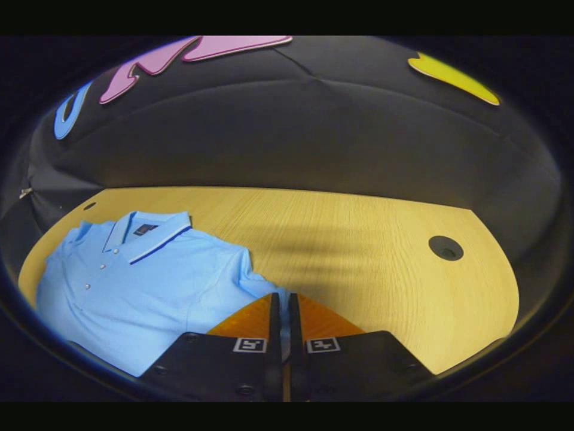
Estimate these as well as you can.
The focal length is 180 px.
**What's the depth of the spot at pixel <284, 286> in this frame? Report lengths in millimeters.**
170

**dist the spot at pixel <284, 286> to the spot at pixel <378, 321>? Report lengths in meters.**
0.107

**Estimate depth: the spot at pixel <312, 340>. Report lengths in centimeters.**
6.4

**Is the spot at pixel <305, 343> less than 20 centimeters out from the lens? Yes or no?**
Yes

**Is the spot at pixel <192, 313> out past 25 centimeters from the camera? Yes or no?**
No

